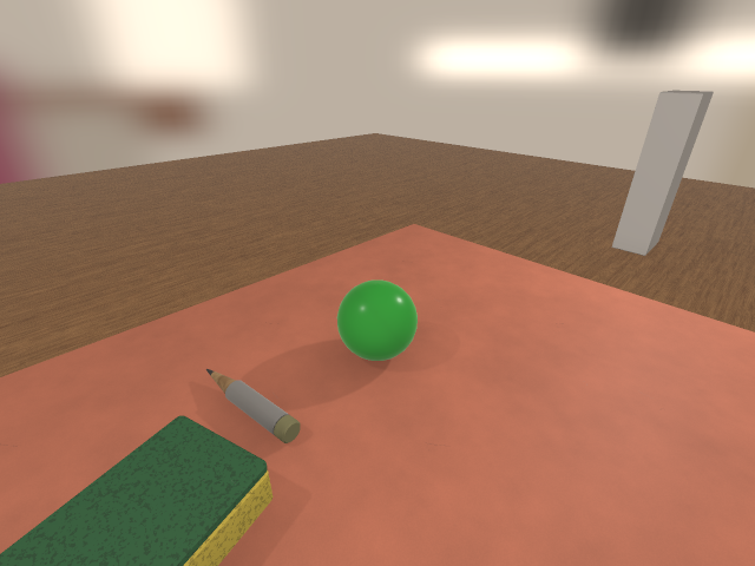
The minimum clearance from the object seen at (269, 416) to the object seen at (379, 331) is 7.0 centimetres.
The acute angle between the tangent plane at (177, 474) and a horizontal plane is 0 degrees.
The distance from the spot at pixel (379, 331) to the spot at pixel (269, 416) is 9.6 centimetres.
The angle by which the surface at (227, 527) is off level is 89 degrees.
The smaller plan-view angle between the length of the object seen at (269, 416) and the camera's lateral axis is 38 degrees.
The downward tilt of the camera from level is 28 degrees.
